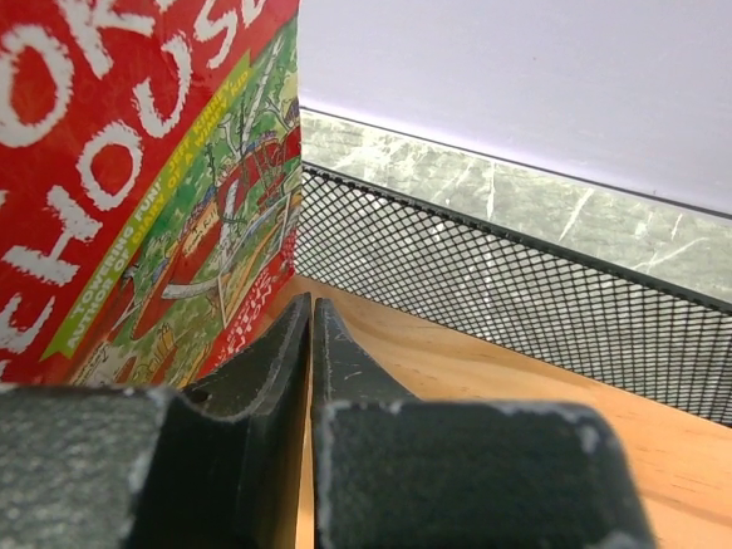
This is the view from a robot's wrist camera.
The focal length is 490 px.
From the wrist camera, does the wooden board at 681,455 show up left or right of the gripper?
[A] left [B] right
B
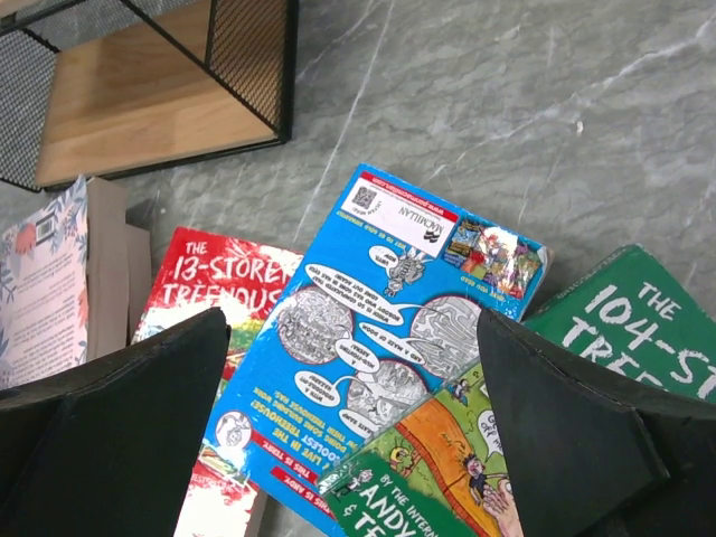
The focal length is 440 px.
From the wrist camera, does the wooden board at 132,105 show up left or right of the gripper?
[A] left [B] right
A
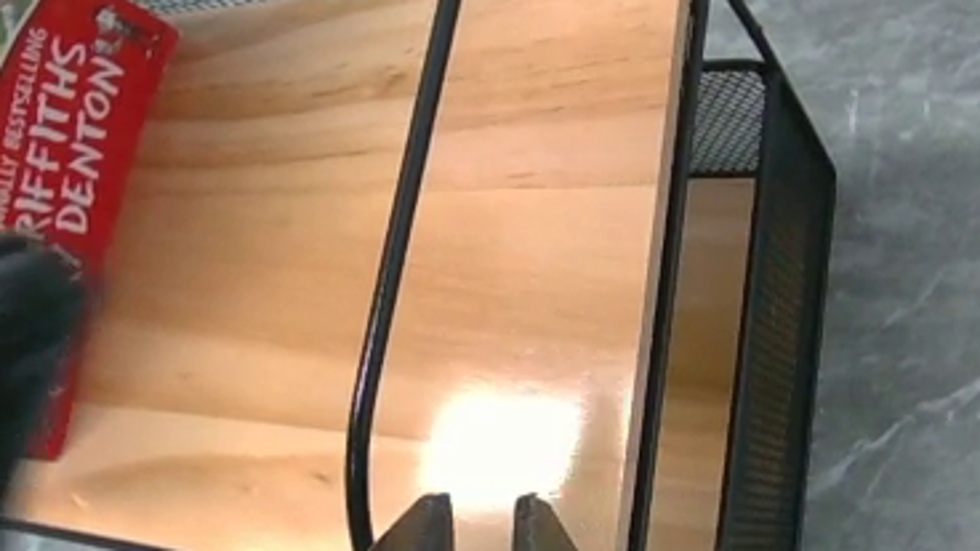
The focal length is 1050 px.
From the wrist camera, does the wooden board at 262,190 show up left or right of the gripper?
[A] left [B] right
A
